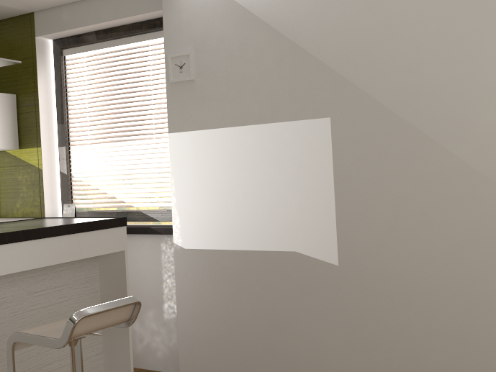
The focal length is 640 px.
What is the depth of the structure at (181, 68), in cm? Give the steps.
Endpoints: (182, 53), (182, 81)
True span ≈ 17.8 cm
Span in pixels = 81 − 53 = 28 px
Depth = focal length × true span ÷ span in pixels = 640 × 17.8 ÷ 28 = 406.9 cm
